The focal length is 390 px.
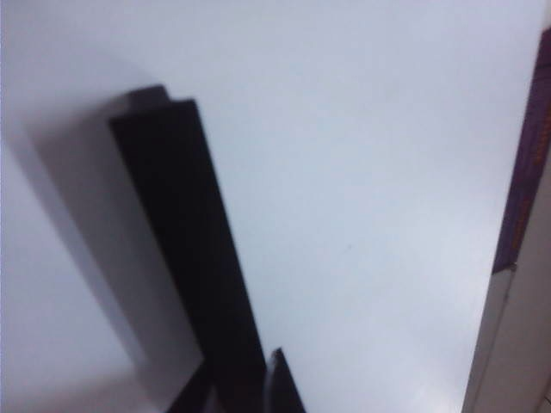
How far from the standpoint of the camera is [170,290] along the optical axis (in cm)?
8.5

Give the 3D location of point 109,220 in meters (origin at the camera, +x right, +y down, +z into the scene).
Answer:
(-0.033, 0.002, 0.074)

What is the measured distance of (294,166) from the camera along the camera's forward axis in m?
0.08

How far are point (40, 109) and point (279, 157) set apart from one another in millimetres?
42

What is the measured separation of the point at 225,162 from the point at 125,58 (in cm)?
2.4

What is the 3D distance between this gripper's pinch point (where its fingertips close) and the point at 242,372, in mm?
8

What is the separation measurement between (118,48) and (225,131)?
0.071 feet

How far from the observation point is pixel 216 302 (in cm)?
7.8

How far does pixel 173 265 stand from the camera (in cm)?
7.2

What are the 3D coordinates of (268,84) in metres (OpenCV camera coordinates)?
(-0.003, -0.022, 0.072)

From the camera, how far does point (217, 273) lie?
0.07m

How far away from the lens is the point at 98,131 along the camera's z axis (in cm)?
6.7

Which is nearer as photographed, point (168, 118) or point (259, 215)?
point (168, 118)

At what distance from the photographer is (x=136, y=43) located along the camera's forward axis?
61mm

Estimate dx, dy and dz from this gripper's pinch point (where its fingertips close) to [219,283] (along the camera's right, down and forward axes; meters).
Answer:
(-0.003, -0.023, -0.019)

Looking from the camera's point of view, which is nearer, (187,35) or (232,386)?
(187,35)

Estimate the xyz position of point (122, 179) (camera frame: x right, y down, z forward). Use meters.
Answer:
(-0.029, -0.005, 0.071)

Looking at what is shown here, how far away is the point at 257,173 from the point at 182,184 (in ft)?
0.06

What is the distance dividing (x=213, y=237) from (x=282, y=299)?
3.2 centimetres

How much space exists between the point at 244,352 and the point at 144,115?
2.12 inches

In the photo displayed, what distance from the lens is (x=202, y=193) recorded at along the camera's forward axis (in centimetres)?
6.7

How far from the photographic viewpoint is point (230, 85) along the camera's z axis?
0.07 metres

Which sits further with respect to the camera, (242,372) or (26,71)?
(242,372)
